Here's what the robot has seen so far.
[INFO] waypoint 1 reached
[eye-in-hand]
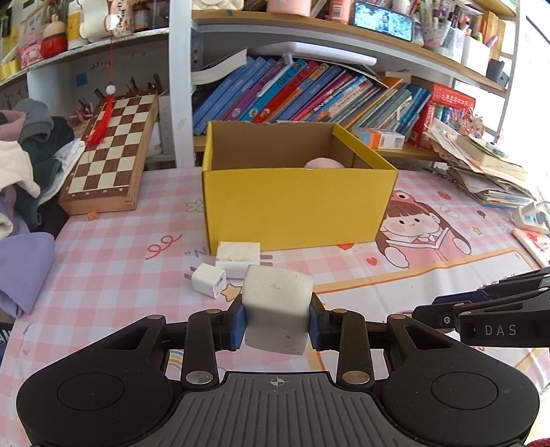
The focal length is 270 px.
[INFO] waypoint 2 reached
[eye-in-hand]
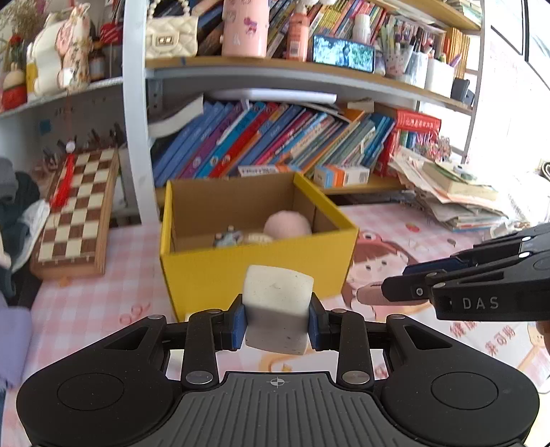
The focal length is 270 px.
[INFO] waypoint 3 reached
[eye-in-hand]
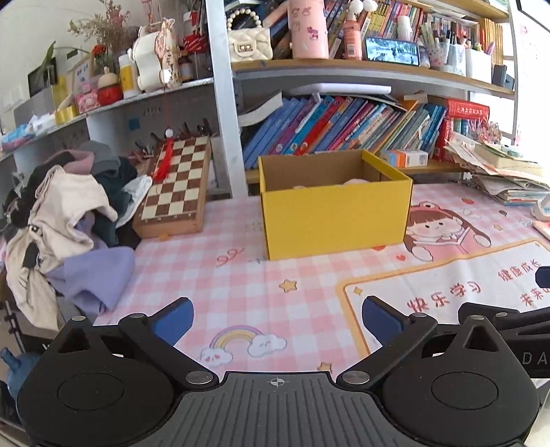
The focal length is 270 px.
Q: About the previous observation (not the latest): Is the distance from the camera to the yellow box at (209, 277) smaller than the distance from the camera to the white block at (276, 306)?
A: nope
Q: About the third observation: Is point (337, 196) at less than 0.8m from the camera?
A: yep
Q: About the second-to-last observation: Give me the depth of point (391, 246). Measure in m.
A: Close to 0.504m.
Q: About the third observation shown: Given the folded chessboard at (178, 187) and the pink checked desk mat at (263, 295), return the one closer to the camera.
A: The pink checked desk mat is nearer.
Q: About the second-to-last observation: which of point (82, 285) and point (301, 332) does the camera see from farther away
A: Point (82, 285).
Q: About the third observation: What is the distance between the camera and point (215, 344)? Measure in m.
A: Its depth is about 0.288m.
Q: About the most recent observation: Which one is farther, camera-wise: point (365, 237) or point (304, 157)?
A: point (304, 157)
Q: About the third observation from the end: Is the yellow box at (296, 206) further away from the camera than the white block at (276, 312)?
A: yep
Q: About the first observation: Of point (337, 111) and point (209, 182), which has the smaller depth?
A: Point (209, 182) is nearer.
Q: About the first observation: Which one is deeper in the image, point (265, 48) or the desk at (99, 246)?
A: Point (265, 48) is the farther one.
